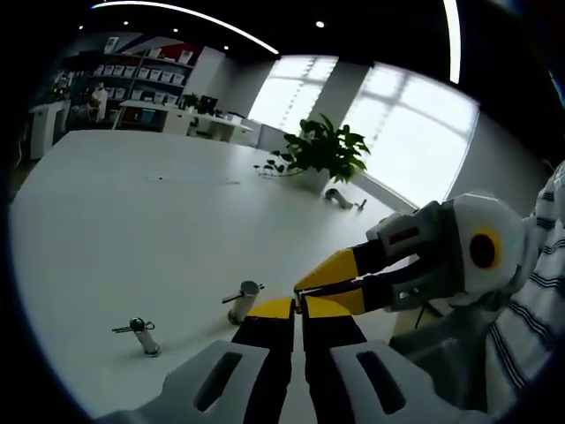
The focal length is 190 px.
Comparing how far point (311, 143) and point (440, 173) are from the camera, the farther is point (440, 173).
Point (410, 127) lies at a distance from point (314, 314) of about 2.64 m.
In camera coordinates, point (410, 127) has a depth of 1.90 m.
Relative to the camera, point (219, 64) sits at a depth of 3.62 m.
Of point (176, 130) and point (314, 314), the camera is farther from point (176, 130).
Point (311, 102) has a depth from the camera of 2.82 m.
